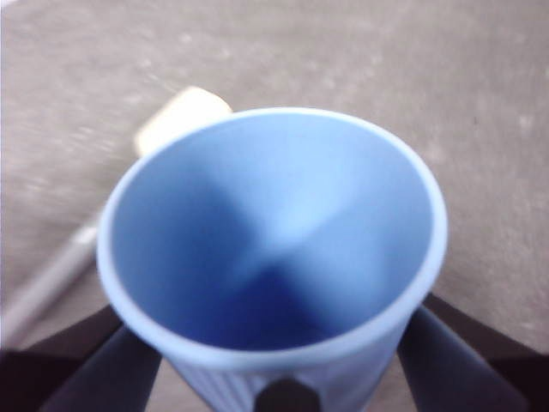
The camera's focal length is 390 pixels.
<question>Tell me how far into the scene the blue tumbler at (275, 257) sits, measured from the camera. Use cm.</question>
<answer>14.4</answer>
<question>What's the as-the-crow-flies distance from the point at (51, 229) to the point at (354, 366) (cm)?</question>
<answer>30.3</answer>
